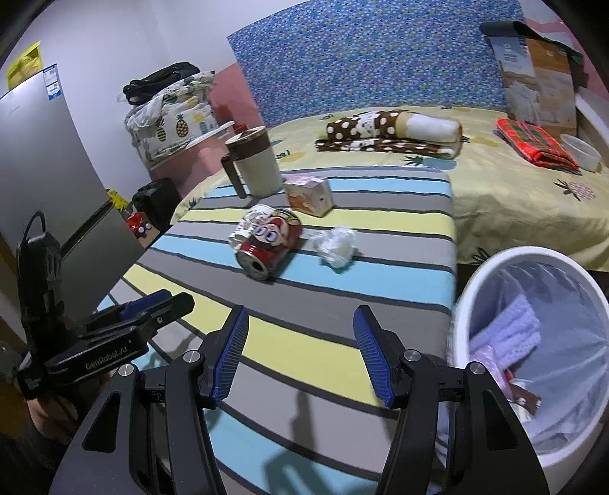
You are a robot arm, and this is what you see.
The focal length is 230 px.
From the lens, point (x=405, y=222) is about 28.7 cm away.
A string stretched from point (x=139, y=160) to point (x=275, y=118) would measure 99.7 cm.
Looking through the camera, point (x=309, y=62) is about 108.9 cm away.
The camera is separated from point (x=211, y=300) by 28.9 cm.
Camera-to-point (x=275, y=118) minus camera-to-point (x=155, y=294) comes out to 125.6 cm.
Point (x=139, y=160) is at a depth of 122.8 cm.
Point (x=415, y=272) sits 22.6 cm from the camera.
